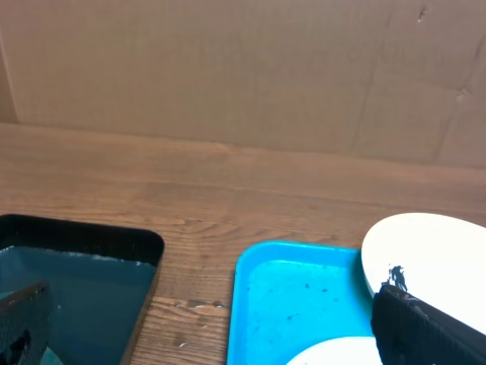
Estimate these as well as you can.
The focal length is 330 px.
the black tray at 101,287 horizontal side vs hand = Left.
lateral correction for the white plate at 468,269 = Right.
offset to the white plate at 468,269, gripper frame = 26 cm to the right, 15 cm down, 19 cm forward.
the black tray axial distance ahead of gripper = 16 cm.
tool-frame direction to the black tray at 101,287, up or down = Down.
